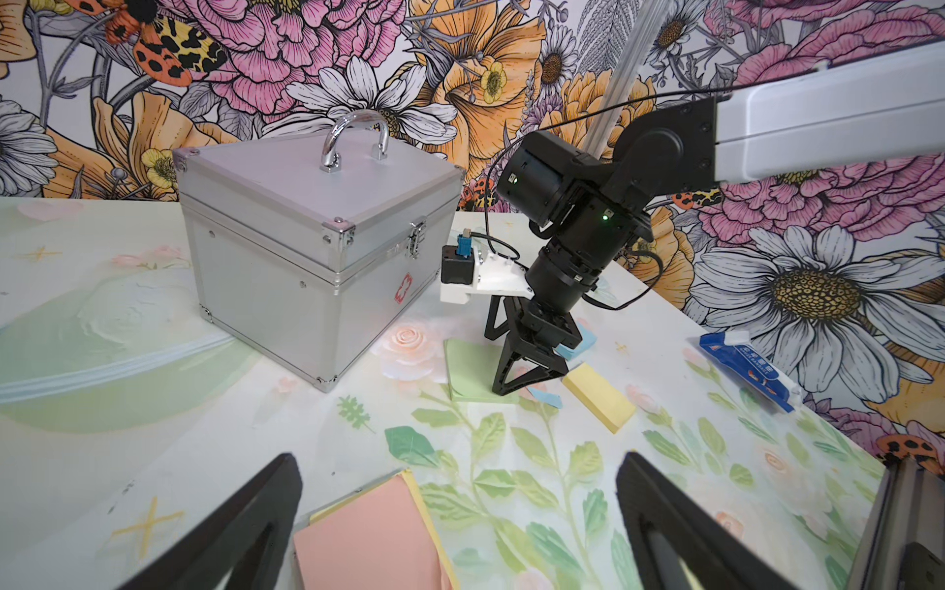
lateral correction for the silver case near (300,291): 0.128m to the left
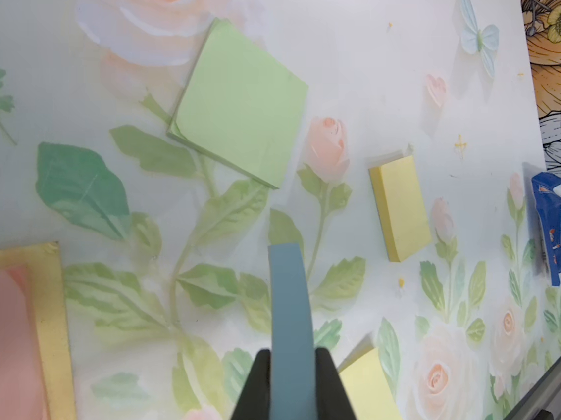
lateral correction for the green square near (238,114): 0.037m to the left
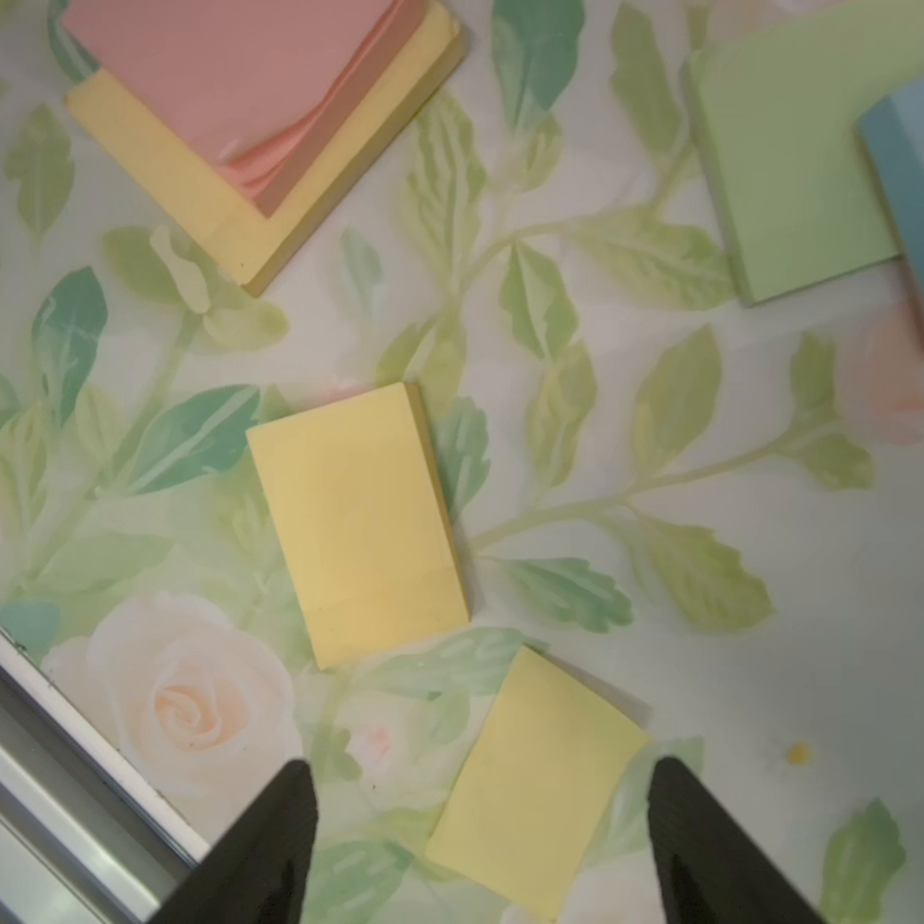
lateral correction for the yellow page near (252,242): 0.077m to the left
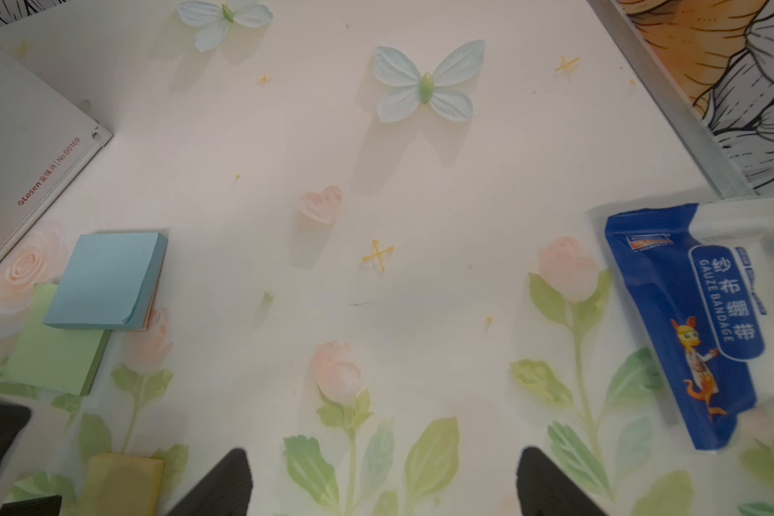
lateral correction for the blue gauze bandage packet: 0.207m to the right
